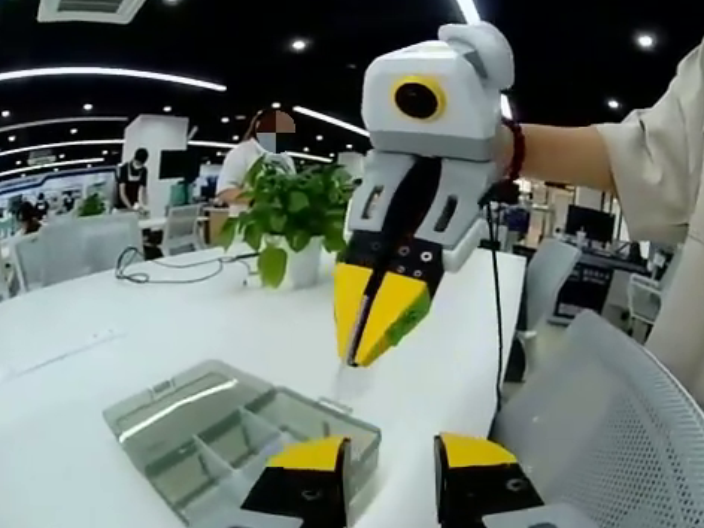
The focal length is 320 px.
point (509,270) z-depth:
116 centimeters
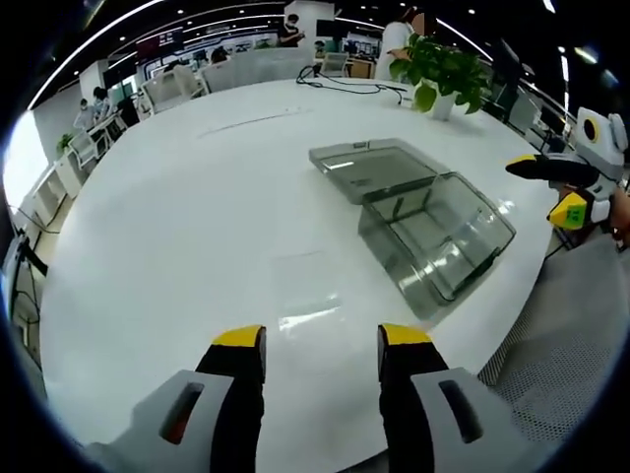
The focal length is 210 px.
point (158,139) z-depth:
39 centimeters
